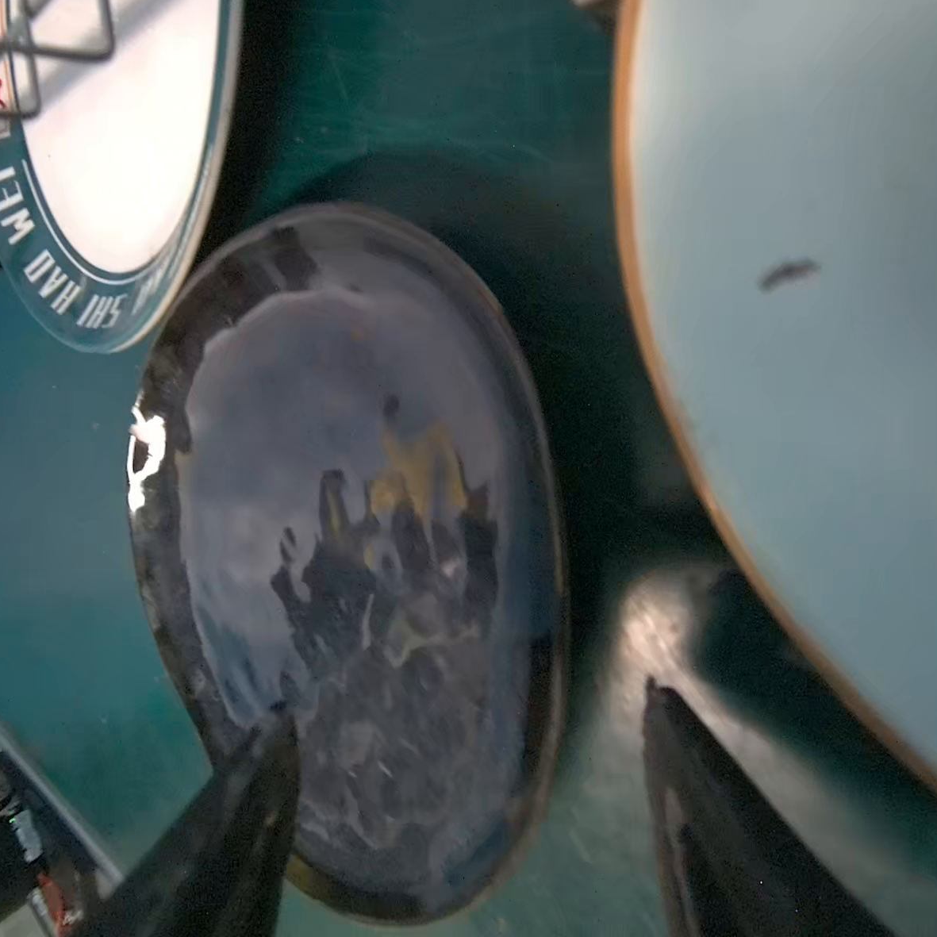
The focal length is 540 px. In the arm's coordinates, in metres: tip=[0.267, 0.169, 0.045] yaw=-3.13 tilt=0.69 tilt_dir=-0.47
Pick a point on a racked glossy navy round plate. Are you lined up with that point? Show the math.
Racked glossy navy round plate: at (343, 505)
Where the gripper would land, going straight down: (515, 660)
Offset right in the image ≈ -0.051 m
Offset up in the image ≈ 0.023 m
Image right, in the arm's axes = (cos(yaw), sin(yaw)) = (cos(-3.13), sin(-3.13)) = (-1.000, -0.012)
Image up, in the arm's axes = (-sin(yaw), cos(yaw)) = (0.012, -1.000)
Move = offset right × image right + offset up × image up = -0.051 × (-1.000, -0.012) + 0.023 × (0.012, -1.000) = (0.051, -0.022) m
Goal = tip + move = (0.267, 0.169) + (0.051, -0.022) = (0.318, 0.147) m
Distance to move = √(0.051² + (-0.022)²) = 0.056 m
Lined up (within 0.02 m)? 0.056 ≥ 0.02, so no
